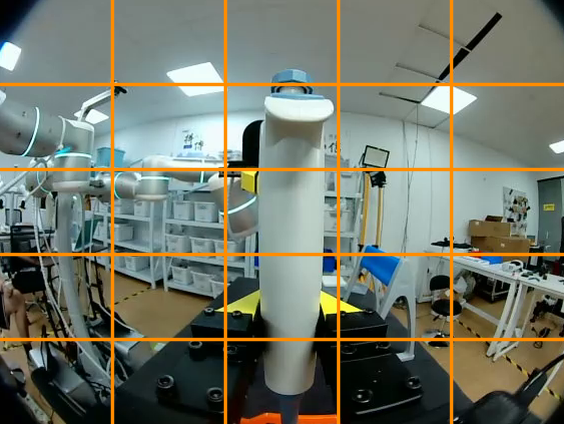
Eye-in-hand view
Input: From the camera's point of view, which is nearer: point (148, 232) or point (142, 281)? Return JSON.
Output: {"answer": "point (142, 281)"}
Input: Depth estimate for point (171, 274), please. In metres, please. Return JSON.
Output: {"answer_m": 2.62}
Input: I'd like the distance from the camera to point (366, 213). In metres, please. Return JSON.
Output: {"answer_m": 2.02}
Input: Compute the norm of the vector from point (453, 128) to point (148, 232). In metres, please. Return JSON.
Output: {"answer_m": 5.21}
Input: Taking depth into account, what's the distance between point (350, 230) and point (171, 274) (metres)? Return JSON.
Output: {"answer_m": 2.52}
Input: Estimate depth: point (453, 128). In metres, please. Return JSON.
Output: {"answer_m": 2.35}
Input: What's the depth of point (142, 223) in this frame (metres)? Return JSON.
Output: {"answer_m": 2.98}
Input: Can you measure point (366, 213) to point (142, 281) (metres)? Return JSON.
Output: {"answer_m": 3.16}
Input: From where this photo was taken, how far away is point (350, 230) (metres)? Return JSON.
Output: {"answer_m": 2.53}
